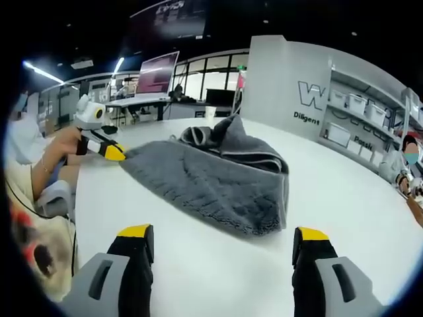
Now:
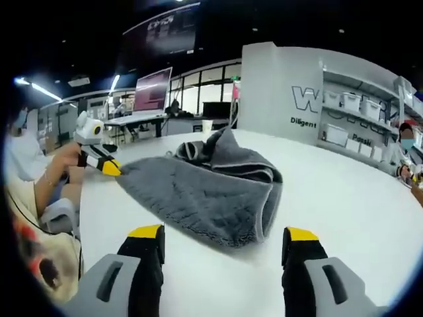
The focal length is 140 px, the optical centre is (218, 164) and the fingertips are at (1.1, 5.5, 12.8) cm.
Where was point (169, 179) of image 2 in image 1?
[179, 165]
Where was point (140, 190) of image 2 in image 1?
[149, 175]
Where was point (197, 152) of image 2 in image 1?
[205, 138]
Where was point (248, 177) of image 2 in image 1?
[256, 166]
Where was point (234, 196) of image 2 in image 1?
[247, 184]
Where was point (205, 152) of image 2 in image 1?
[213, 138]
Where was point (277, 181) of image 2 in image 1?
[284, 172]
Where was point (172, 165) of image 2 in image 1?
[180, 150]
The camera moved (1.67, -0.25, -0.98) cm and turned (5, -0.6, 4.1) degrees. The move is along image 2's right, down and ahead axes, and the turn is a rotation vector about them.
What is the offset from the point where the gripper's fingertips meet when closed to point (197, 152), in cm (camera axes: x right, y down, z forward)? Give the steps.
Same point in image 1: (205, 138)
Lens distortion: small
Corrected for the turn = (205, 138) rotated by (-5, 0.6, -4.1) degrees = (205, 151)
Disparity in x = 205 − 197 = 8 px, too small to triangulate
Estimated depth ≈ 36.4 cm
Right of the camera = (x − centre x) × depth / focal length = (197 − 218) × 36.4 / 140 = -5.5 cm
Down from the camera = (y − centre y) × depth / focal length = (152 − 164) × 36.4 / 140 = -3.1 cm
Offset = (right, down, depth) − fingertips = (-5.5, -3.1, 36.4) − (1.1, 5.5, 12.8) = (-6.6, -8.6, 23.6) cm
Is that point where the fingertips would close? no
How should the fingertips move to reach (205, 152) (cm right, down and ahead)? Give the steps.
Same point in image 1: (213, 138)
Lens distortion: small
Corrected for the turn = (213, 138) rotated by (-5, 0.6, -4.1) degrees = (213, 151)
Disparity in x = 213 − 205 = 8 px, too small to triangulate
Estimated depth ≈ 37.3 cm
Right of the camera = (x − centre x) × depth / focal length = (205 − 218) × 37.3 / 140 = -3.5 cm
Down from the camera = (y − centre y) × depth / focal length = (152 − 164) × 37.3 / 140 = -3.2 cm
Offset = (right, down, depth) − fingertips = (-3.5, -3.2, 37.3) − (1.1, 5.5, 12.8) = (-4.6, -8.7, 24.5) cm
Is that point where the fingertips would close? no
